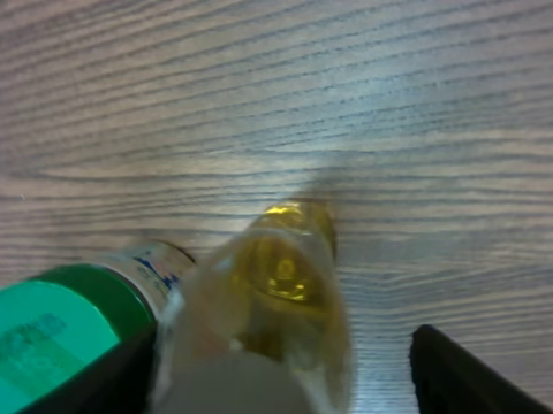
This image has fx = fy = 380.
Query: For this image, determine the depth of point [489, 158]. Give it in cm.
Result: 18.3
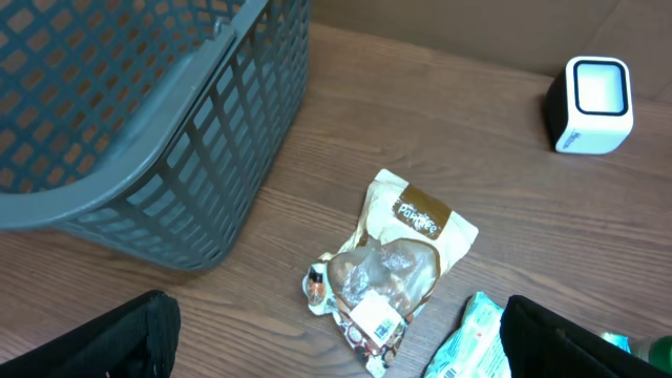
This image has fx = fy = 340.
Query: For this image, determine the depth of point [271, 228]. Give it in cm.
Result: 46.2
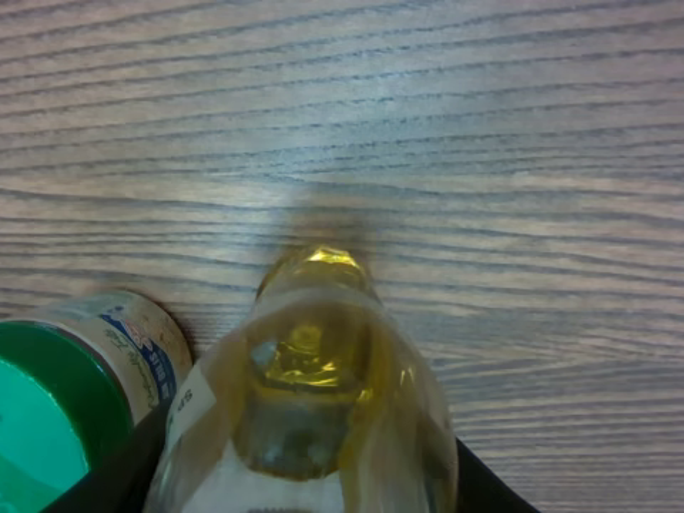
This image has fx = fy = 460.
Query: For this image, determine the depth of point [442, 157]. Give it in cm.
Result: 18.0
